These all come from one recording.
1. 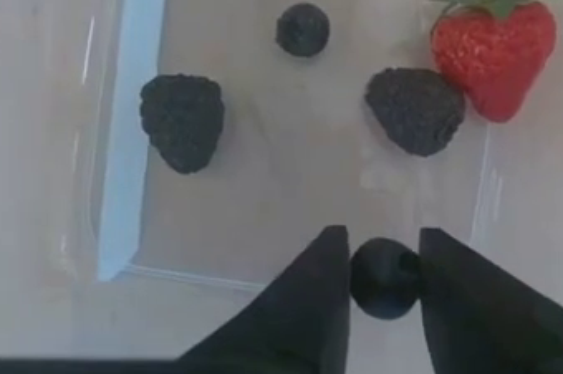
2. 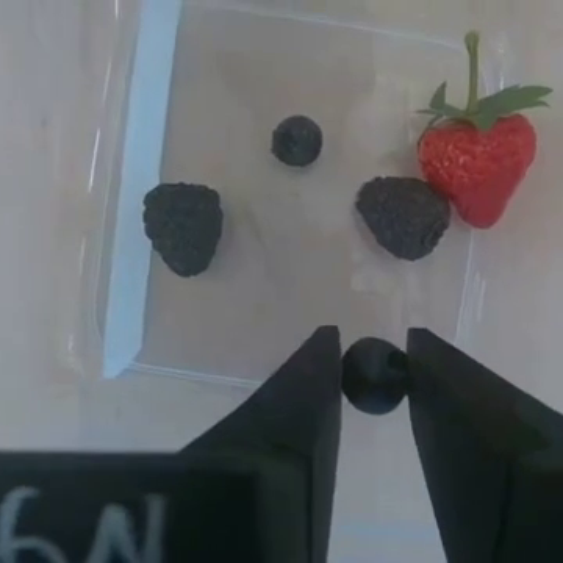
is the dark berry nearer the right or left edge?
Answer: left
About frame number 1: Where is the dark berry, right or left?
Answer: left
